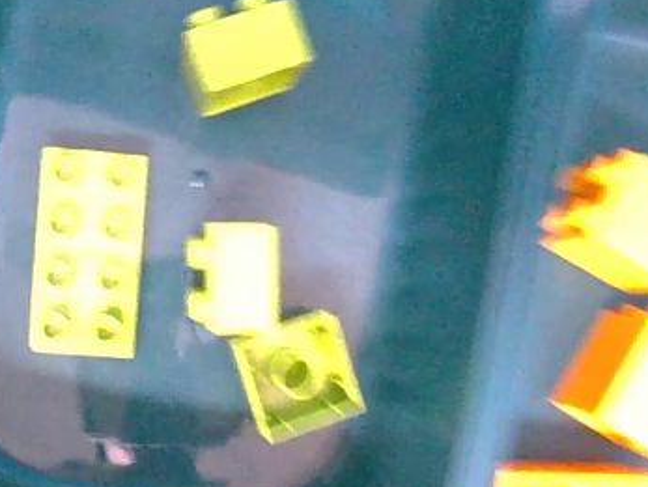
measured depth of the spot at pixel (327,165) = 252 millimeters
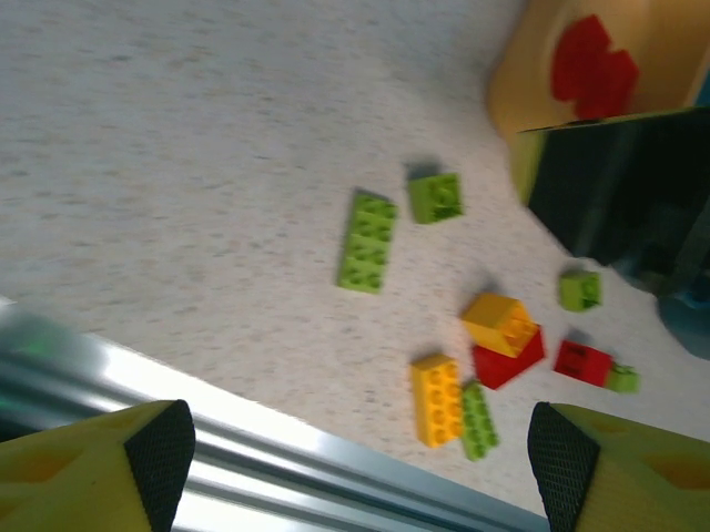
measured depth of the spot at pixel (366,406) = 315 millimeters
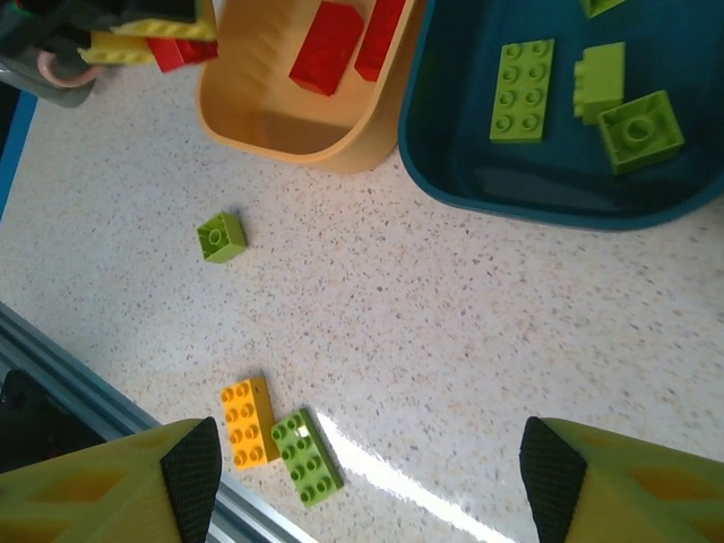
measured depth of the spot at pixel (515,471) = 266 millimeters
